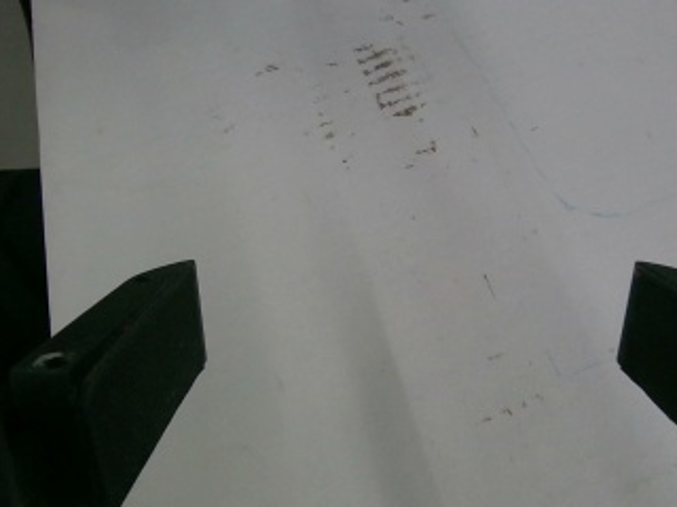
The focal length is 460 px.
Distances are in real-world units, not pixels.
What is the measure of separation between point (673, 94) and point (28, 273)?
509mm

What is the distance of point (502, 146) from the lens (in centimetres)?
29.0

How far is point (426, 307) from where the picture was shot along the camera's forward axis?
250 millimetres

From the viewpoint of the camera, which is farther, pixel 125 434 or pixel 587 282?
pixel 587 282

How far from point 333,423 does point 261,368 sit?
1.85 inches

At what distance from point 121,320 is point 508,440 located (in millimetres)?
204

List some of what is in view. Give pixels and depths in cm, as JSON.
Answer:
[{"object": "smudges", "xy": [392, 85], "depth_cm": 31.7}]

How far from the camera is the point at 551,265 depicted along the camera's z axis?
25.4 centimetres

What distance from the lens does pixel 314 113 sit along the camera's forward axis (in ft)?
1.022

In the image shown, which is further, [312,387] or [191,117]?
[191,117]

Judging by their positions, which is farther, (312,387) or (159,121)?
(159,121)

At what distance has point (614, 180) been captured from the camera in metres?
0.274

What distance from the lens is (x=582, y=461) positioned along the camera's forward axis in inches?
8.36

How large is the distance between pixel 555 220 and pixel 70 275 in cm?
28.5

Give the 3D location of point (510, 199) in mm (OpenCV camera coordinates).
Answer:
(105, -33, 274)

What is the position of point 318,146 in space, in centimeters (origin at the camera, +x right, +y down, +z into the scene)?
(-1.2, -6.9, 29.9)

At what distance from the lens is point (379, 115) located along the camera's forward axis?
1.006 feet

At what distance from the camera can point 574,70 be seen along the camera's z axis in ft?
1.025
